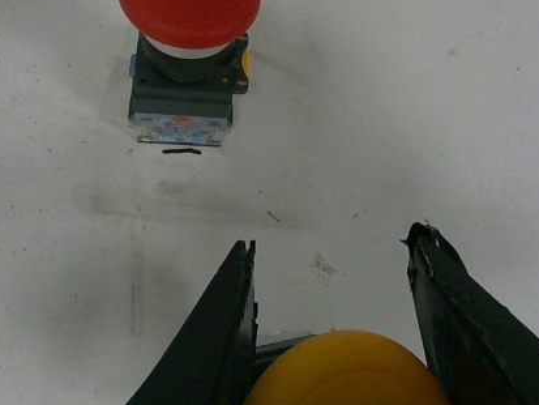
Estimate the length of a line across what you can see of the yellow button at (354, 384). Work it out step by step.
Real size ≈ 2.8 cm
Opposite edges: (255, 384), (439, 384)
Apparent size = 439 − 255 = 184 px
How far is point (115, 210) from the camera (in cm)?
18.3
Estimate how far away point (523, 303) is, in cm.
19.7
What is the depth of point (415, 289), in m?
0.101
